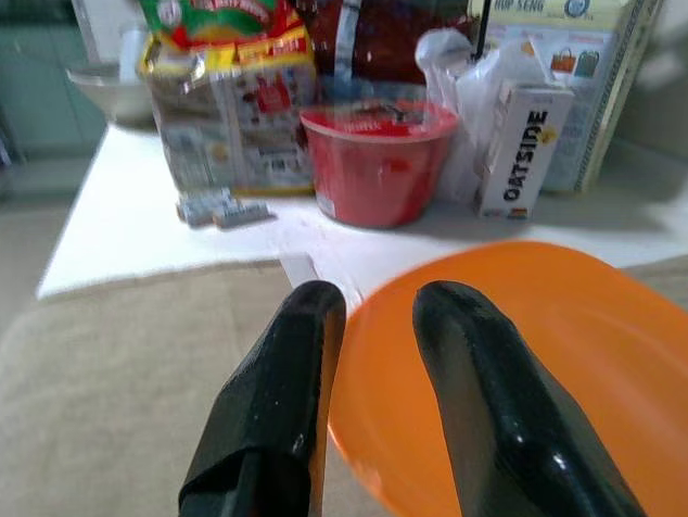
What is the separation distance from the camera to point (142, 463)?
19.4 centimetres

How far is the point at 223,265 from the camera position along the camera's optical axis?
322 mm

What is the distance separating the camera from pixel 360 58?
414mm

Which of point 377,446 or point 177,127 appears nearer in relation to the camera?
point 377,446

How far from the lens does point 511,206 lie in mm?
385

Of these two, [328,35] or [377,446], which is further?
[328,35]

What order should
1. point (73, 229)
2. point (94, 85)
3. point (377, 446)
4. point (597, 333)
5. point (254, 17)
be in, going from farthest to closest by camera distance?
1. point (94, 85)
2. point (254, 17)
3. point (73, 229)
4. point (597, 333)
5. point (377, 446)

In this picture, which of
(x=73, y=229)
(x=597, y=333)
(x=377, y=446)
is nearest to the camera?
(x=377, y=446)

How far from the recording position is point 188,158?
15.65 inches

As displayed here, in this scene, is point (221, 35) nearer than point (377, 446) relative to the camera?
No

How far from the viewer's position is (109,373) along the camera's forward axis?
0.777ft

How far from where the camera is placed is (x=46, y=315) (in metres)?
0.274

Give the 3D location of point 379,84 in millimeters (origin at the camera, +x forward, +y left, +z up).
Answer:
(420, -33, 165)

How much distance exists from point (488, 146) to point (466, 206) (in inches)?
2.81

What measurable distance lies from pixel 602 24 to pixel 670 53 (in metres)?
0.139

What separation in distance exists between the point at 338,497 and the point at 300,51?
330mm

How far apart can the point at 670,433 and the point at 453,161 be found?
24.3 cm

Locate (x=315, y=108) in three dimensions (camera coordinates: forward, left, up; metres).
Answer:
(0.375, 0.024, 0.127)

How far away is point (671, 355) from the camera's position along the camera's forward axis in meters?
0.252

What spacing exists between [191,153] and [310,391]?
1.229ft

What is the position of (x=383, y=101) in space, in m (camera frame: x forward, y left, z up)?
(0.402, -0.036, 0.142)

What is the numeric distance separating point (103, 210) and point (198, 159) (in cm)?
9.3

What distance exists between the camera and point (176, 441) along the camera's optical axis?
0.204 metres
